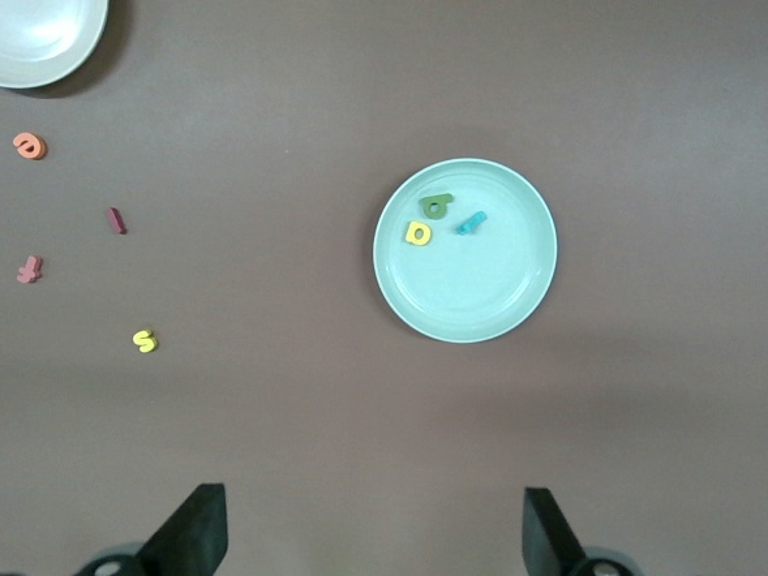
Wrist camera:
How far should you strafe to line up with the blue plate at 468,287?
(A) 7.8 cm to the right (B) 7.8 cm to the left
(A) 7.8 cm to the right
Up or down in my own frame, to aim at the blue plate?
(A) down (B) up
(B) up
Question for the scene: gripper goes 20 cm ahead in its facing direction — is the blue plate still beyond it?
(A) Yes (B) No
(A) Yes
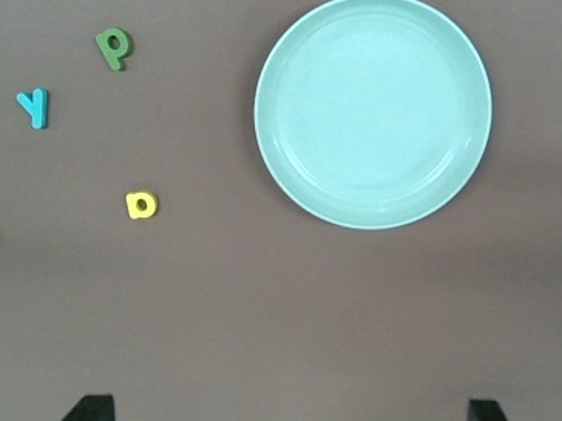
How far should you strafe to line up with the blue plate at 374,108?
(A) 4.8 cm to the left (B) 4.8 cm to the right
(B) 4.8 cm to the right
Up or down in my own frame, to aim at the blue plate at 374,108?
(A) down (B) up
(B) up
Question for the scene: gripper goes 90 cm ahead in its facing direction — is the blue plate at 374,108 still beyond it?
(A) No (B) Yes
(A) No
